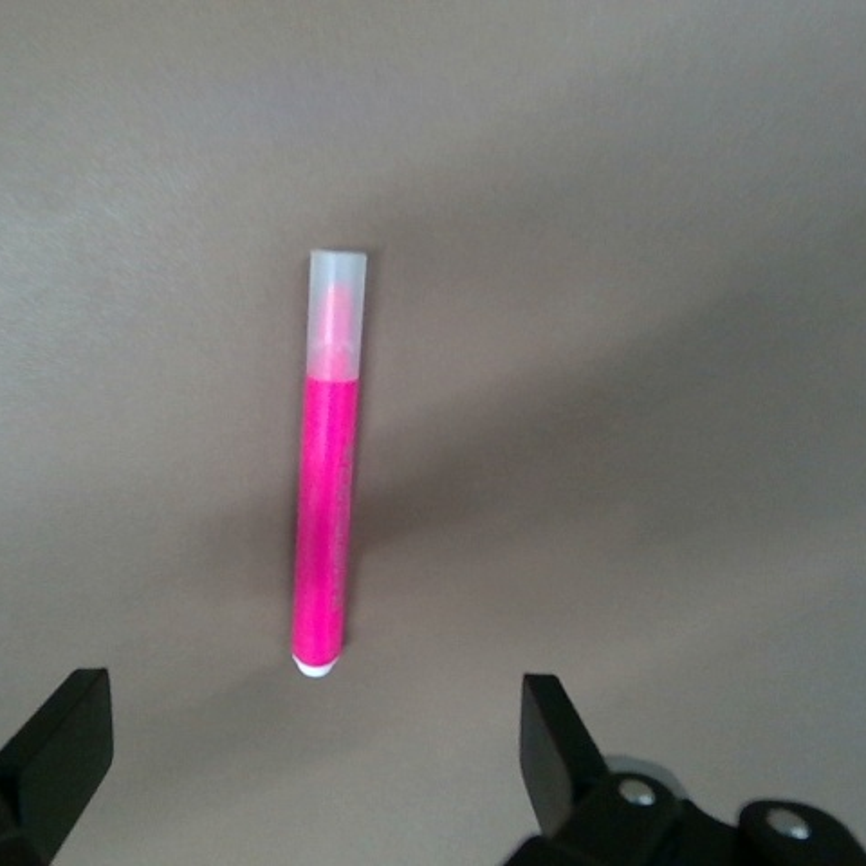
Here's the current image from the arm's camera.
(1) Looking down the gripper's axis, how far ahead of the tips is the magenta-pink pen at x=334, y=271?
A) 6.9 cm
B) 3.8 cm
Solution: B) 3.8 cm
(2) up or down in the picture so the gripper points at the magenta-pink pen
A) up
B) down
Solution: A) up
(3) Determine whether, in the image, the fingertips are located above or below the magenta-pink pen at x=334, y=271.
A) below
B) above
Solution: A) below
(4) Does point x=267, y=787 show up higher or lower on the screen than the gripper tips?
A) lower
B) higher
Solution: A) lower
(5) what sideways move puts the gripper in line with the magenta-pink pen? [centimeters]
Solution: Right by 0.2 cm
